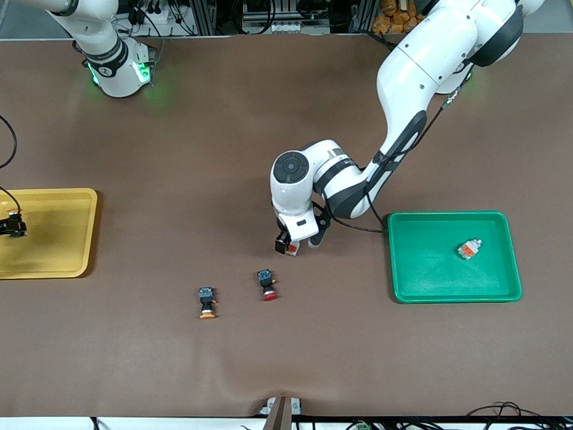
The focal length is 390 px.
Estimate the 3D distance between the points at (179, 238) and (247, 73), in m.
0.595
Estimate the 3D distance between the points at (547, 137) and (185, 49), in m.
1.206
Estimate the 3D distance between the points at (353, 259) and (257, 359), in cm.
37.0
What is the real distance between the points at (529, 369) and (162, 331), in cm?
94.2
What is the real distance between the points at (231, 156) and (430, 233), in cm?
62.9
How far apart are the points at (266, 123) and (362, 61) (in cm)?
40.3
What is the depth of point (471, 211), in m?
1.115
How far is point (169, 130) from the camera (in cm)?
123.5
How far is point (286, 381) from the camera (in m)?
0.965
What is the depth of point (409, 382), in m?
0.970
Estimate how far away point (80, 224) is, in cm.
112.3
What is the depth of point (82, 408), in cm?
96.4
